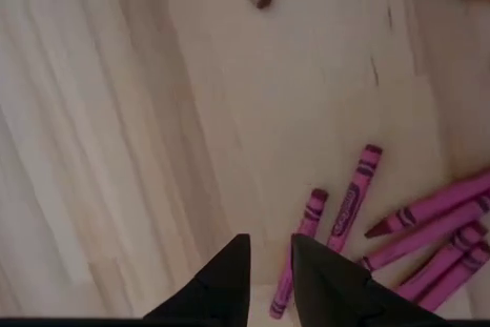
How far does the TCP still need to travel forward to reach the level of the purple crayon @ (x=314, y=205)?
around 63 millimeters
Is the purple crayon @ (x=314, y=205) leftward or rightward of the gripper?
right
